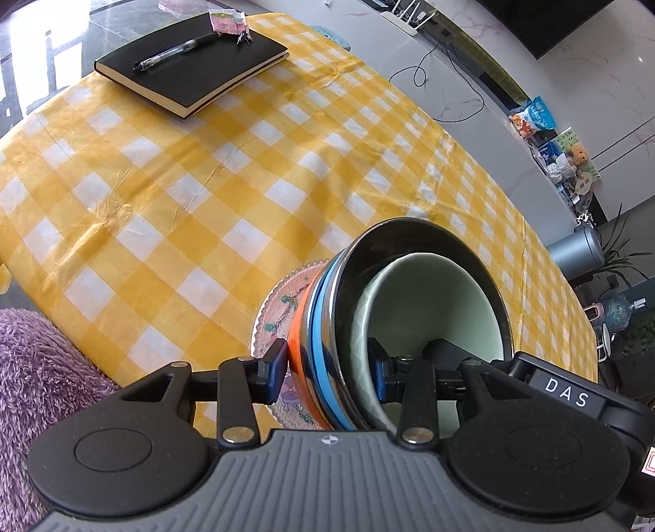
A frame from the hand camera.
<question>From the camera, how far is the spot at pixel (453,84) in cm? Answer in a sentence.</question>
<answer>The spot at pixel (453,84) appears at a camera distance of 115.0 centimetres.</answer>
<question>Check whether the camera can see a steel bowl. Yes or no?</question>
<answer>Yes.</answer>
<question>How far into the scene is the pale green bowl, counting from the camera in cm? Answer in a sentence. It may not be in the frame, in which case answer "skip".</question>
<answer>The distance between the lens and the pale green bowl is 16.2 centimetres.</answer>
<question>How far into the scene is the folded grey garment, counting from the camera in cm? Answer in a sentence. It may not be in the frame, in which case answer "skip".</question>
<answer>skip</answer>
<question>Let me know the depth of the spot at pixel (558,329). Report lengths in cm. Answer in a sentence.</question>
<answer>Relative to the camera, the spot at pixel (558,329) sits at a depth of 46.2 centimetres.</answer>
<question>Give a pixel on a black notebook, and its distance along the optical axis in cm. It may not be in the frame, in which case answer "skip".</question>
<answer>(193,70), 23.2 centimetres</answer>
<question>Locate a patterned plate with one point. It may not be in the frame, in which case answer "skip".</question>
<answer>(278,311)</answer>
